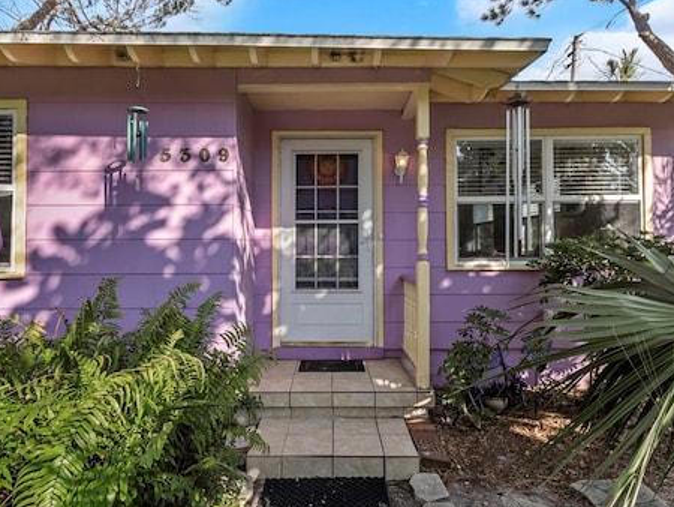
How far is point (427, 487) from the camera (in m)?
2.614
